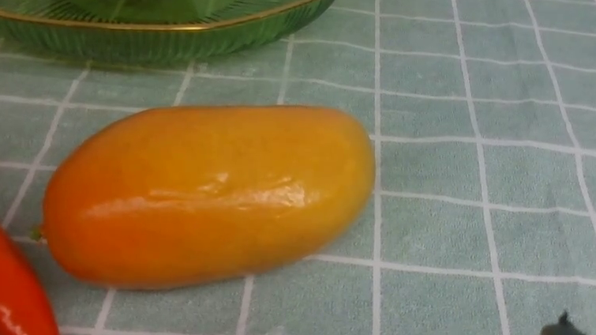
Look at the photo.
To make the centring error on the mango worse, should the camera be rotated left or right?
Right.

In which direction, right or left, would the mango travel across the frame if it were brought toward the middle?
Right.

